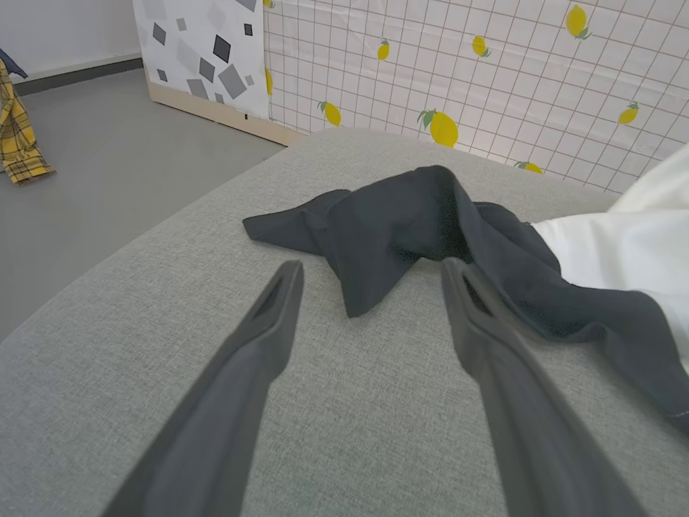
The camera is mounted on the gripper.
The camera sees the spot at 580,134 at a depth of 0.779 m.
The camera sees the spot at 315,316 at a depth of 0.228 m.
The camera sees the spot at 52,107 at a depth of 1.264 m.
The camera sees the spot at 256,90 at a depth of 1.094 m.
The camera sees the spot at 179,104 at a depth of 1.277 m.
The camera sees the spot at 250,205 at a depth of 0.321 m.
